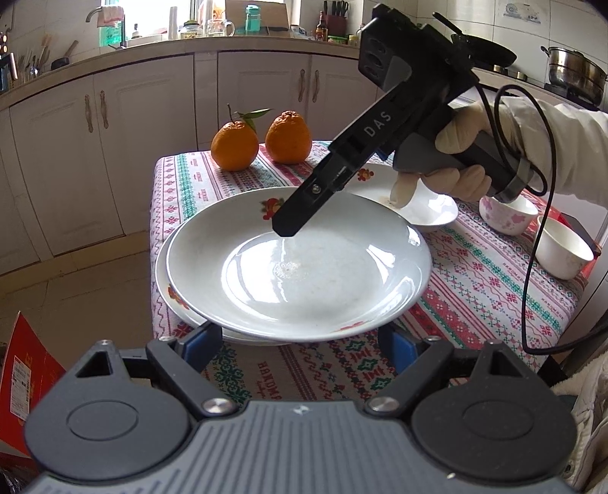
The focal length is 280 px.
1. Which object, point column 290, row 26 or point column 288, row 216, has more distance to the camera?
Point column 290, row 26.
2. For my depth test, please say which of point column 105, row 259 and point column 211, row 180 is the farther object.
Point column 105, row 259.
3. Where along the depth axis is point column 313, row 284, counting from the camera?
19.2cm.
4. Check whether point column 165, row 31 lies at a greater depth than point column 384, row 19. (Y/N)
Y.
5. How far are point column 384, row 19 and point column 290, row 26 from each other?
151.3cm.
